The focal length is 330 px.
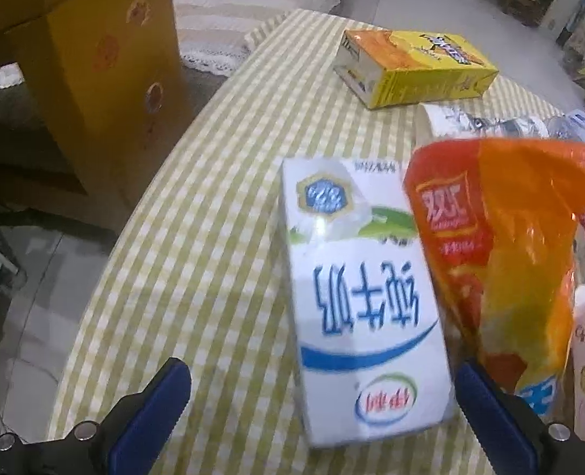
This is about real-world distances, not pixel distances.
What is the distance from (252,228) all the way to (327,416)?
9.5 centimetres

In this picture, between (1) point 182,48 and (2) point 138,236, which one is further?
(1) point 182,48

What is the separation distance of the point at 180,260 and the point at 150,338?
3.9 centimetres

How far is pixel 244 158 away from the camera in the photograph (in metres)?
0.182

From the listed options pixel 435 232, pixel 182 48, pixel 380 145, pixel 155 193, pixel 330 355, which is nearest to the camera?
pixel 330 355

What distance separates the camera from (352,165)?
135 millimetres

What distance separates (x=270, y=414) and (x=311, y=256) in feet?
0.217

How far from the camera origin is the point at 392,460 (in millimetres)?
111

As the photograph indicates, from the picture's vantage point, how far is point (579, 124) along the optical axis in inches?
6.73

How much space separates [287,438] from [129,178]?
0.643 ft

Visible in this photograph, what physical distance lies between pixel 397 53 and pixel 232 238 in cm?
16.7

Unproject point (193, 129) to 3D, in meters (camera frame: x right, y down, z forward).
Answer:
(-0.061, -0.067, 0.192)

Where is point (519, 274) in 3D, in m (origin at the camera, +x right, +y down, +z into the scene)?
(0.074, 0.011, 0.090)

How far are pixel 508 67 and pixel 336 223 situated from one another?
5.797 ft

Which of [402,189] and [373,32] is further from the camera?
[373,32]

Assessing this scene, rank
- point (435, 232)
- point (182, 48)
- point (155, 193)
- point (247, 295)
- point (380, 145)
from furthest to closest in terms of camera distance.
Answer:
point (182, 48)
point (380, 145)
point (155, 193)
point (247, 295)
point (435, 232)

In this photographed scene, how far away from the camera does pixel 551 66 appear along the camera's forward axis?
1.453 metres

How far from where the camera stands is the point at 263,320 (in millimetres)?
138

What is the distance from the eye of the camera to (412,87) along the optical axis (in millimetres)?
203

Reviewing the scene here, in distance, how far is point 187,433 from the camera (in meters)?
0.112

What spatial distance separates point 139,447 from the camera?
0.211ft

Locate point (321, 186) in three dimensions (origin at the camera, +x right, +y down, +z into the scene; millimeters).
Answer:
(11, -20, 129)

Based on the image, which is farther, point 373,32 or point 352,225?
point 373,32
